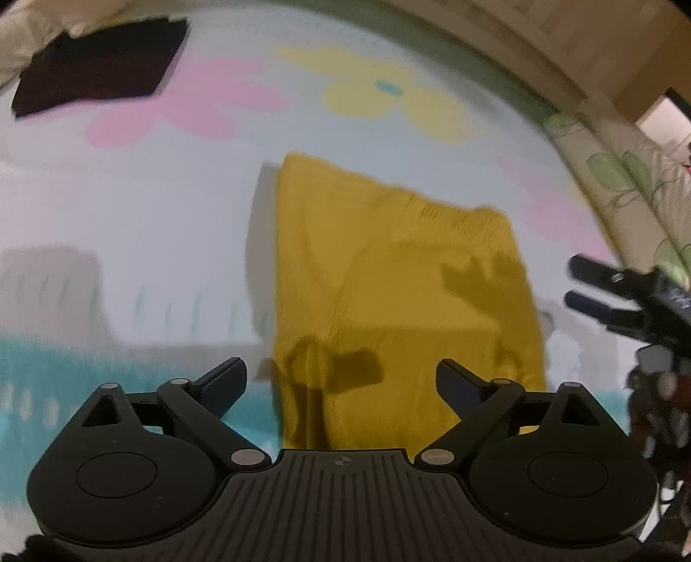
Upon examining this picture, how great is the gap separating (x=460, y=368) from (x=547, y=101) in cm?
108.6

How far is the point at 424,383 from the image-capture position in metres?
0.18

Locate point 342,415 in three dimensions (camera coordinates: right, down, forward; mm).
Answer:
(-2, 66, 162)

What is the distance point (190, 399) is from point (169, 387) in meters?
0.01

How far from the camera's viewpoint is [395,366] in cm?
18.4

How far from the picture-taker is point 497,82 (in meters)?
0.68

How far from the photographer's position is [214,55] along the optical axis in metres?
0.29

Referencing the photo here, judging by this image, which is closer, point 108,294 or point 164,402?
point 164,402

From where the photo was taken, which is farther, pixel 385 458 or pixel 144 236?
pixel 144 236

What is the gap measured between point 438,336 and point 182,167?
0.22m

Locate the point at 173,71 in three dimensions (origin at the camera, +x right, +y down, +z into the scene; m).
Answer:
(-0.189, -0.242, 0.251)

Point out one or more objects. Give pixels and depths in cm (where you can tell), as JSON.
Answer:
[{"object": "folded mustard-yellow garment", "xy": [388, 281], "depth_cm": 21.1}, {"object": "leaf-print pillow", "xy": [622, 174]}, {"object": "dark folded garment", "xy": [99, 65]}, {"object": "flowered bed sheet", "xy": [172, 207], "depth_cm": 18.4}]

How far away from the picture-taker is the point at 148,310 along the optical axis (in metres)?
0.15

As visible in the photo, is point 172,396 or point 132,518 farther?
point 172,396

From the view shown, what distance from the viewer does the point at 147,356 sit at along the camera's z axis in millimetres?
141

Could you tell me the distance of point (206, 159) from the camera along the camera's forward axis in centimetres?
21.2

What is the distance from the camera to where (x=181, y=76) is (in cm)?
25.0

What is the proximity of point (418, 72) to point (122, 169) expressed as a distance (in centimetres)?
50.9
